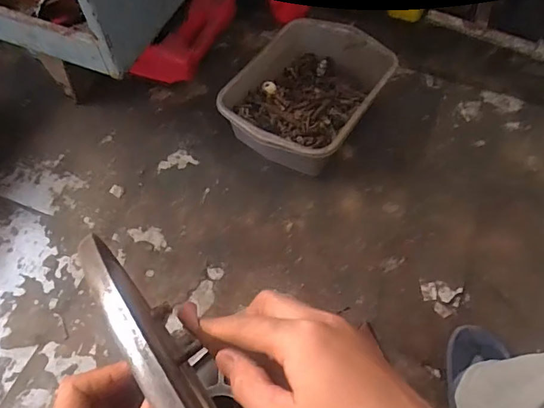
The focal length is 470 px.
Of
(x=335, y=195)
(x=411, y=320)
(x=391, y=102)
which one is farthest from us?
(x=391, y=102)

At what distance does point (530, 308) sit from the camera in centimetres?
79.9

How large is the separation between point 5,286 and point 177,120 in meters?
0.467

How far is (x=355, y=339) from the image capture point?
23.6cm

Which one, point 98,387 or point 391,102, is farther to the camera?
point 391,102

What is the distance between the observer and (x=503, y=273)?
841mm

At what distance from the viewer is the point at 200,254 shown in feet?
2.894

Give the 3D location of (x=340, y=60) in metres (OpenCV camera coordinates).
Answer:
(0.145, -0.304, 1.002)

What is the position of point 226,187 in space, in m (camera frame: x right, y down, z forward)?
(-0.091, -0.033, 0.944)

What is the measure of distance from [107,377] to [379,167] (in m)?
0.778

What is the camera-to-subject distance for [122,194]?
95.0 centimetres

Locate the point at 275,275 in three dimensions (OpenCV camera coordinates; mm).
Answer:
(7, 128, 844)

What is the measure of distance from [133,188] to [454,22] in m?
0.735

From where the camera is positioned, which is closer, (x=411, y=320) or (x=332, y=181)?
(x=411, y=320)

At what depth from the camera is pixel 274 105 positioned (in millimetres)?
953

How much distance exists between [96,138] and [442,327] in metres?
0.781

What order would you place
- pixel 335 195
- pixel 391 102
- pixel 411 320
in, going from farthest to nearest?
pixel 391 102 > pixel 335 195 > pixel 411 320

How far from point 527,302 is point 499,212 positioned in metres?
0.182

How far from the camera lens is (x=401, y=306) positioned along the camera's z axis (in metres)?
0.825

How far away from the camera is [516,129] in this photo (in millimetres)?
1001

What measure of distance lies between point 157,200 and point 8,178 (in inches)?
12.43

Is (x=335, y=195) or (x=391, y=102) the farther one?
(x=391, y=102)

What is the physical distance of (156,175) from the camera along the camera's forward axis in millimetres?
974
